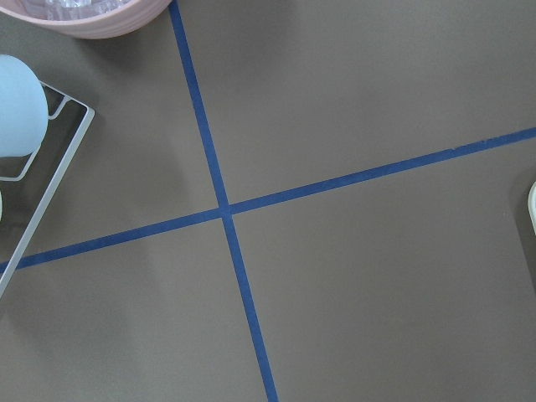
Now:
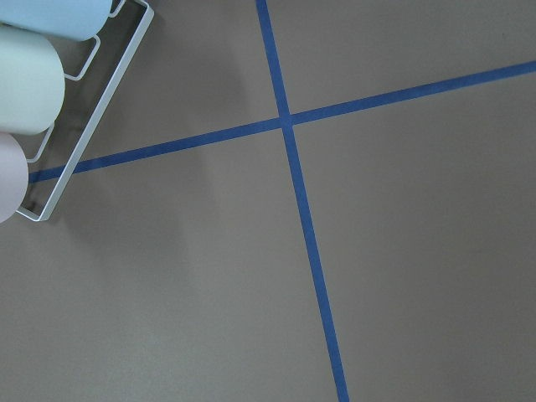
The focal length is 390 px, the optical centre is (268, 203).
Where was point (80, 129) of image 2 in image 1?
[23, 226]
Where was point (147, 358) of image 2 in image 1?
out of view
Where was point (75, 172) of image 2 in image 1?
[19, 267]
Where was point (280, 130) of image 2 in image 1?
[220, 219]
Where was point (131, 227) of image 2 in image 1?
[77, 320]
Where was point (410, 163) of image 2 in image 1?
[342, 246]
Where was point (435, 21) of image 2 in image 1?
[357, 116]
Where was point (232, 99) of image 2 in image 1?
[173, 192]
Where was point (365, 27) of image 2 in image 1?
[294, 123]
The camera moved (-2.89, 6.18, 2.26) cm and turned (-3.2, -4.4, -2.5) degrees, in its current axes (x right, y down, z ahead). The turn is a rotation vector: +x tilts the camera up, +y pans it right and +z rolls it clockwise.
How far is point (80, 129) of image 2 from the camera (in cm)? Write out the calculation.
In image 1: (23, 226)
Lens distortion: small
Without the rotation = (23, 226) rotated by (3.2, 4.4, 2.5) degrees = (63, 194)
Disparity in y = 194 - 129 = 65 px
Pixels from centre = 194 - 203 = -9 px
Depth = (focal length * move down - pixels from centre * move ahead) / disparity = (390 * 6.18 - (-9) * 2.26) / 65 = (2410.2 - (-20.34)) / 65 = 2430.54 / 65 = 37.4 cm
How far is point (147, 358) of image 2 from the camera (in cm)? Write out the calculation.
In image 1: out of view, so can't triangulate
Depth ≈ 38.1 cm
